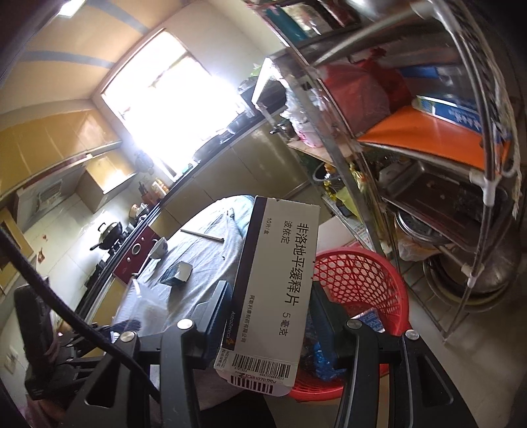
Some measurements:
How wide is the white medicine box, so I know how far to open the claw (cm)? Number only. 4.2
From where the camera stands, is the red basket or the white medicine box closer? white medicine box
